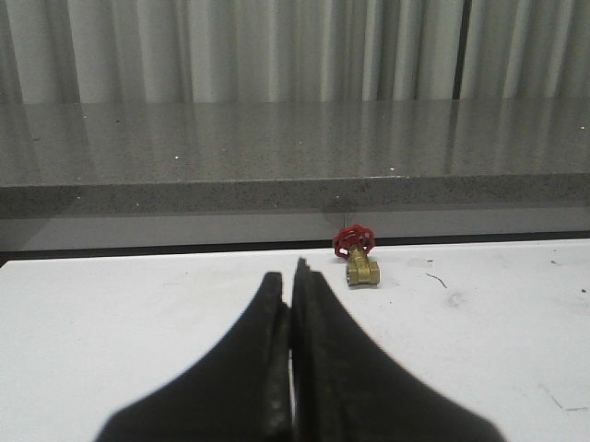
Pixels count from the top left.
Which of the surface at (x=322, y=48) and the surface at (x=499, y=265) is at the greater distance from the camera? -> the surface at (x=322, y=48)
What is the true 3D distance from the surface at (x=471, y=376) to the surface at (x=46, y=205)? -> Looks like 0.495 m.
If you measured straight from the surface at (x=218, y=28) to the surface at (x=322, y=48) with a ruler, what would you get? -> Roughly 0.252 m.
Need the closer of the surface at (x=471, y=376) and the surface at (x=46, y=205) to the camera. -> That would be the surface at (x=471, y=376).
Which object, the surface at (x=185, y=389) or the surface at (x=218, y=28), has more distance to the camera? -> The surface at (x=218, y=28) is the farther one.
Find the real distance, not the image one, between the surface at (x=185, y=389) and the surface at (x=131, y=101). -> Close to 1.172 m.
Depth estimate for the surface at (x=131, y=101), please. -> Roughly 1.135 m.
